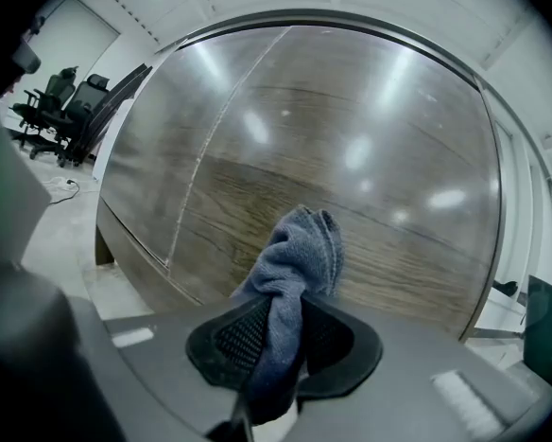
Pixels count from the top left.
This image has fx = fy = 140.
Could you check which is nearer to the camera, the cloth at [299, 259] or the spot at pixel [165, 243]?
The cloth at [299, 259]

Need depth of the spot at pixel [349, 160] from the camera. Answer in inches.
4.2 in

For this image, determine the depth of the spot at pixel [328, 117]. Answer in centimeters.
11.2 cm

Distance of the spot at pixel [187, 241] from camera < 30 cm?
Yes

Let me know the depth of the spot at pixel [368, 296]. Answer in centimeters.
9.5 cm

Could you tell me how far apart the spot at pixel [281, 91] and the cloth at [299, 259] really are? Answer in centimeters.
17.3 cm

